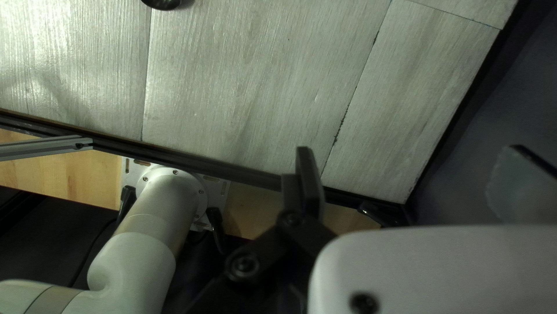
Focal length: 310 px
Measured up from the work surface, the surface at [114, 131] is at 0.000 m.
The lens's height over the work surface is 0.461 m.
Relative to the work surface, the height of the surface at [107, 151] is 0.020 m.
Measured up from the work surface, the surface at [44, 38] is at 0.000 m.
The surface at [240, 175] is 0.017 m above the work surface.
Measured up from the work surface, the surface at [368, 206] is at 0.027 m.
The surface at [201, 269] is 0.027 m above the work surface.
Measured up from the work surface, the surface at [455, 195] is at 0.020 m.
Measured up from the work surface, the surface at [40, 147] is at 0.066 m.
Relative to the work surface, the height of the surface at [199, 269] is 0.027 m.
